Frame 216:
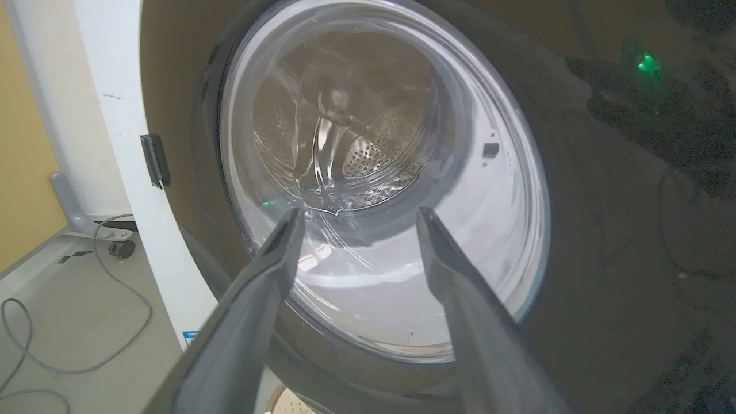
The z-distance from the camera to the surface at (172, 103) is 11.7 in.
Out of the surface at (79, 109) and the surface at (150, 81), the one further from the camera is the surface at (79, 109).
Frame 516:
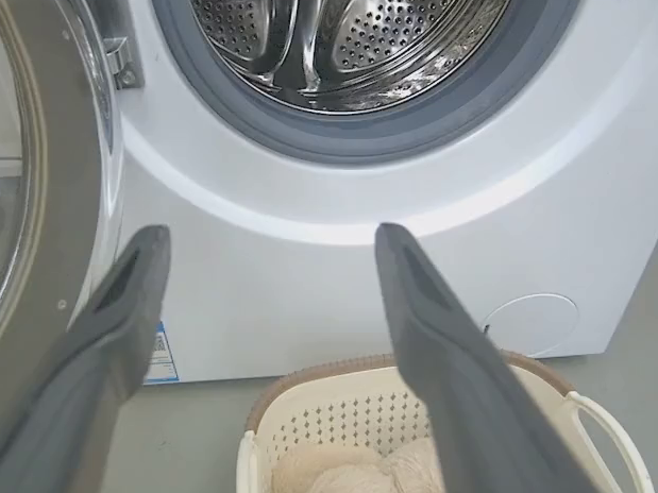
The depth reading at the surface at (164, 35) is 15.6 in.
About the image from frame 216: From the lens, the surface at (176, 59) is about 11.0 in away.
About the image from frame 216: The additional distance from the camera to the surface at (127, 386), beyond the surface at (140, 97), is 8.5 in.
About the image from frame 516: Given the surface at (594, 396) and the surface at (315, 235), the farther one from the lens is the surface at (594, 396).
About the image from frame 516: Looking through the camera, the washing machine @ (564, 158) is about 19.2 in away.
